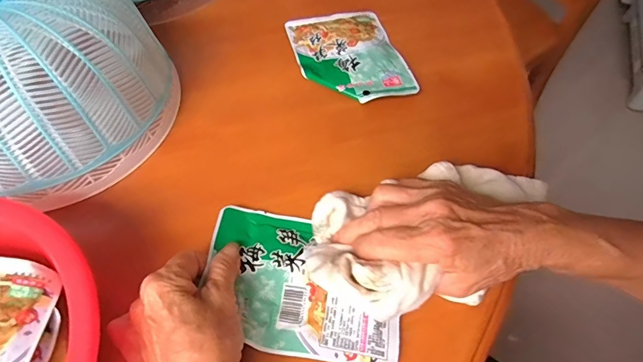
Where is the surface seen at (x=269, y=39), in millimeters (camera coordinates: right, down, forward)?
(-61, -164, 476)

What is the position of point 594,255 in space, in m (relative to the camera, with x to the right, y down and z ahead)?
(0.182, 0.049, 0.279)

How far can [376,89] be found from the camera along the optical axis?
421 mm

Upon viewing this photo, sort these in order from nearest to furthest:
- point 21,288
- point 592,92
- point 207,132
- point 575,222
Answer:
point 21,288
point 575,222
point 207,132
point 592,92

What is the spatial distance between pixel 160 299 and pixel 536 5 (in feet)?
3.612

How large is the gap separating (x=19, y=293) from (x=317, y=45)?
35.6cm

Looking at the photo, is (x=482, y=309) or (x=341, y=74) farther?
(x=341, y=74)

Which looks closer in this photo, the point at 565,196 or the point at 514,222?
the point at 514,222

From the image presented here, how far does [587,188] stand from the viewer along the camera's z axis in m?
1.450

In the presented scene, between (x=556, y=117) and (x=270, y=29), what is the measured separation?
1.310m

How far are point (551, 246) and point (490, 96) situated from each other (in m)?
0.198

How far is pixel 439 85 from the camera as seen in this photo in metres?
0.443

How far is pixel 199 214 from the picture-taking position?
1.166 ft

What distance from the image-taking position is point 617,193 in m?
1.422

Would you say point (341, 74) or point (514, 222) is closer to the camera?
point (514, 222)

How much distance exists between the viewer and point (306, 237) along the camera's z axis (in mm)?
342

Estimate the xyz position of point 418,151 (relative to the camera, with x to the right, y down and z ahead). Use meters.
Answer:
(0.092, -0.028, 0.393)

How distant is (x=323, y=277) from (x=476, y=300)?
114mm

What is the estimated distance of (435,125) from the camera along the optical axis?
15.97 inches

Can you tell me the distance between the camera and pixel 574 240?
11.04 inches

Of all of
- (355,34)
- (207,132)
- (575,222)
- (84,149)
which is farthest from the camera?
(355,34)

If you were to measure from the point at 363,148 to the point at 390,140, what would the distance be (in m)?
0.028

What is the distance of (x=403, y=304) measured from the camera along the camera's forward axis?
0.276 m
